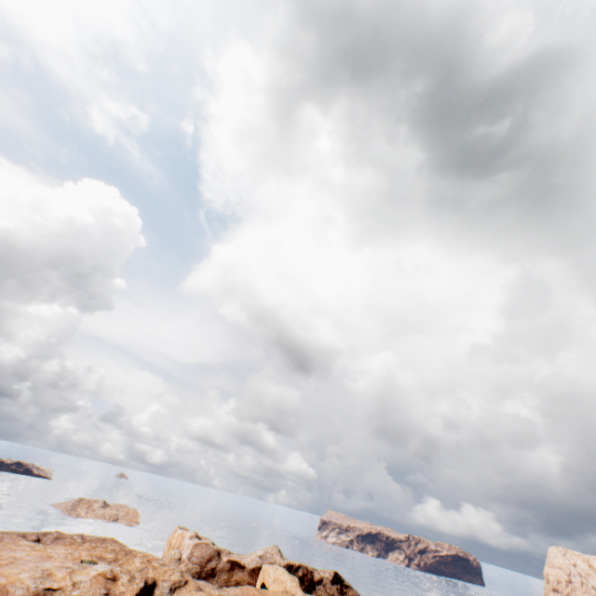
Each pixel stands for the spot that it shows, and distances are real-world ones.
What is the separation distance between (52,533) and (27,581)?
28495 mm

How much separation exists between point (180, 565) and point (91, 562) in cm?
1547

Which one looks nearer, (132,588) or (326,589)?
(132,588)

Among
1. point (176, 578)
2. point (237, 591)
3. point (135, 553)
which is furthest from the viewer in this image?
point (135, 553)

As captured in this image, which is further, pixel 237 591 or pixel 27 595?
pixel 237 591

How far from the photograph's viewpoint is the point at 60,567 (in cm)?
3241

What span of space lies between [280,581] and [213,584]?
12039mm

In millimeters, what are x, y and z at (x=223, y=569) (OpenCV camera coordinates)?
(-13773, 49874, 54750)

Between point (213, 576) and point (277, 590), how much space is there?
1401 centimetres

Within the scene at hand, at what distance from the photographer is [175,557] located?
54.1 metres

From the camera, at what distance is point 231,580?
5412 cm

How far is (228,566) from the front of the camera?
5538 cm

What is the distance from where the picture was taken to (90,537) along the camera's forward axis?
53.3 meters

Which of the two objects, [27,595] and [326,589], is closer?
[27,595]

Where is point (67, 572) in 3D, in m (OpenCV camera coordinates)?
(-24.44, 29.08, 31.59)

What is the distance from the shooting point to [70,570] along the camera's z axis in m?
32.3

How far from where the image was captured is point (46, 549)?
121ft

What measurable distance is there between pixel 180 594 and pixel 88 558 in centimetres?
2209

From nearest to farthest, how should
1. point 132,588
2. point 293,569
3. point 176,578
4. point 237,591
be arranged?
point 132,588 < point 176,578 < point 237,591 < point 293,569

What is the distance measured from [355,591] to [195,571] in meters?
37.6

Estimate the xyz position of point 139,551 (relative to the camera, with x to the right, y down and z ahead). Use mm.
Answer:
(-30154, 48193, 56594)

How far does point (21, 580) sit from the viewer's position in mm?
27094

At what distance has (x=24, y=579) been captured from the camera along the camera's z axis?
27.4m
